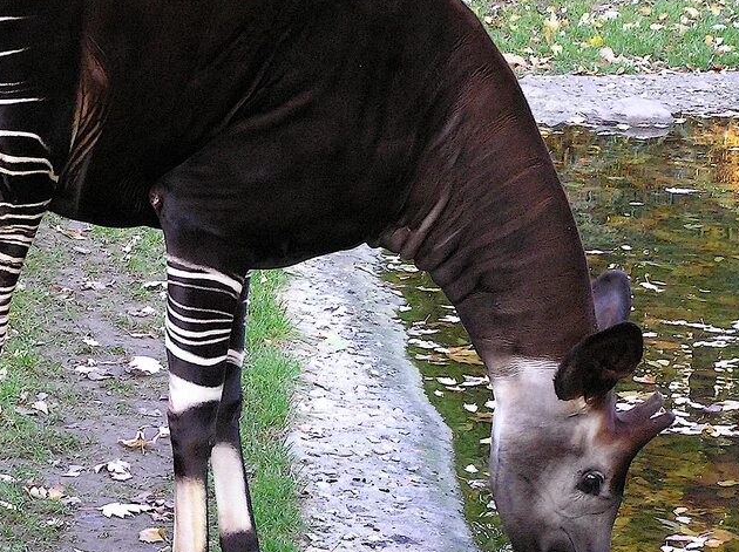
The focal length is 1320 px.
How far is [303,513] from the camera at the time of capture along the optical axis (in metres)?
4.62

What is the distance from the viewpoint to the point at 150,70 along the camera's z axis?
3500 millimetres

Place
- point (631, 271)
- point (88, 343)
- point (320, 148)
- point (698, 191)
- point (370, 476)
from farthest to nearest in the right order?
point (698, 191)
point (631, 271)
point (88, 343)
point (370, 476)
point (320, 148)

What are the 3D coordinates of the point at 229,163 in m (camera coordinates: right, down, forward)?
(-0.38, -0.30, 3.54)

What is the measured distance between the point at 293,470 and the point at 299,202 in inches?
63.8

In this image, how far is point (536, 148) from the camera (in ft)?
12.1

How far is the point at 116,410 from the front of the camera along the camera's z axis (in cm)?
529

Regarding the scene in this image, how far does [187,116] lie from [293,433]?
1949 mm

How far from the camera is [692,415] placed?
5674mm

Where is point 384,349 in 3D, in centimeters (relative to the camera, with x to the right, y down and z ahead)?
(7, 34, 603)

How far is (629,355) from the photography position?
3.43m

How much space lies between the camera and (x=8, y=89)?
343 centimetres

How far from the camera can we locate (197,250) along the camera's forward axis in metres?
3.56

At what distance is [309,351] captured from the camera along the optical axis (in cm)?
588

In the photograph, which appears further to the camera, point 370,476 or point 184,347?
point 370,476

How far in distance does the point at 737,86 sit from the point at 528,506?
7.78m

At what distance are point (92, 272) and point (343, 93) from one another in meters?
3.47

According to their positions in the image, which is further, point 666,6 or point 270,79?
point 666,6

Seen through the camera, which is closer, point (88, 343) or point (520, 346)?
point (520, 346)

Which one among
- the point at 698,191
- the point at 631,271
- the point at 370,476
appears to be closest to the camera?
the point at 370,476

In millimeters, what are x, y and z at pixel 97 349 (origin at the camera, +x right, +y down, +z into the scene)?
(-1205, 328, 5811)

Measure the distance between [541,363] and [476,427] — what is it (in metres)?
1.94

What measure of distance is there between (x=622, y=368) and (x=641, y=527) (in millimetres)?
1519
